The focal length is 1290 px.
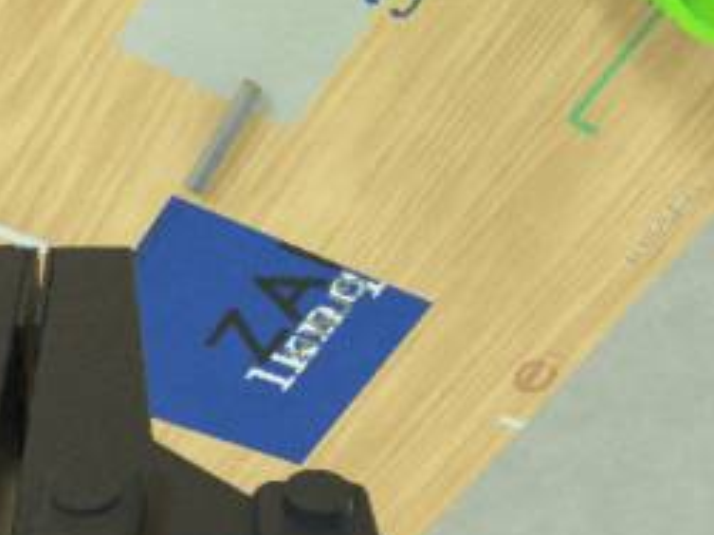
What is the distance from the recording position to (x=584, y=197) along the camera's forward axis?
1.376ft

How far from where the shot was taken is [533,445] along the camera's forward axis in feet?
6.424

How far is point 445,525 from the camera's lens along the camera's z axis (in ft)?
6.590

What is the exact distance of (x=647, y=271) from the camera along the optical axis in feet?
1.471
